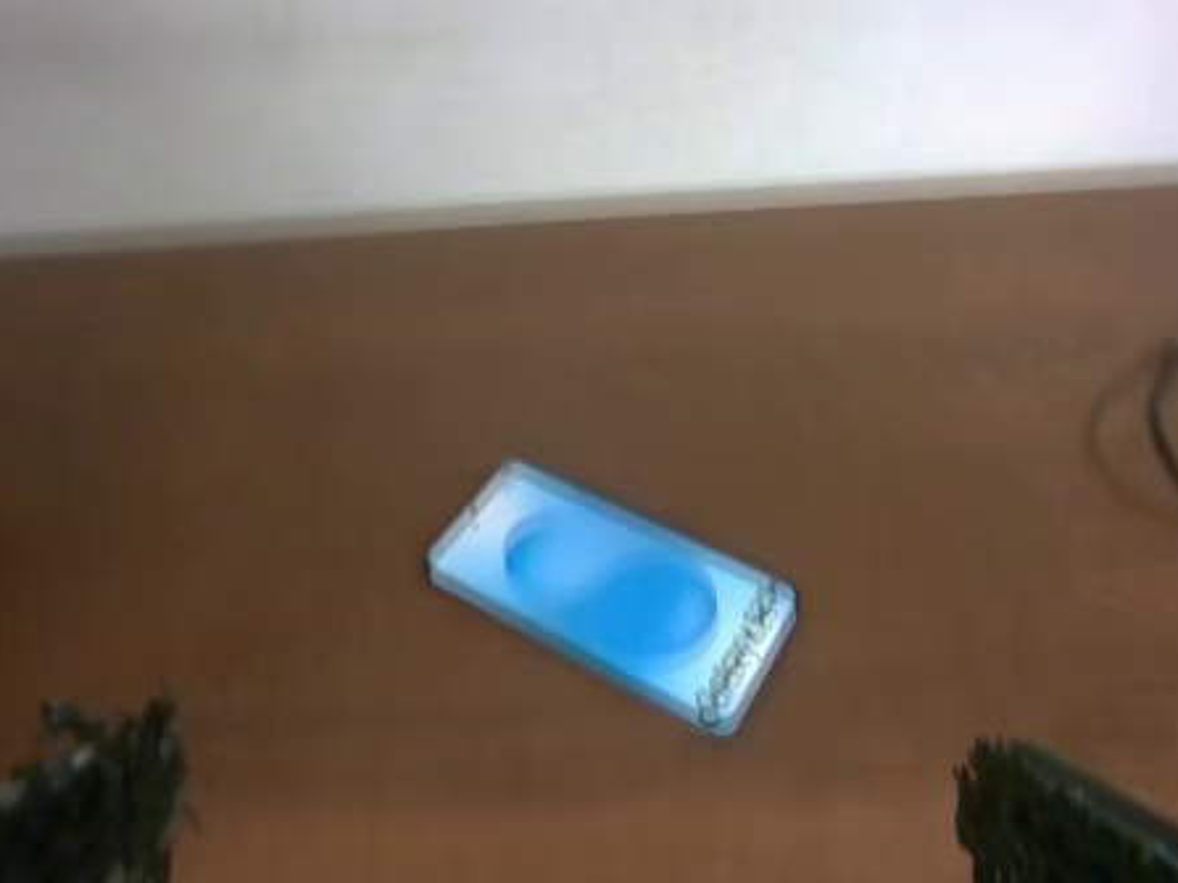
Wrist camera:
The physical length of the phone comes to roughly 162 millimetres.
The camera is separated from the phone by 381 millimetres.
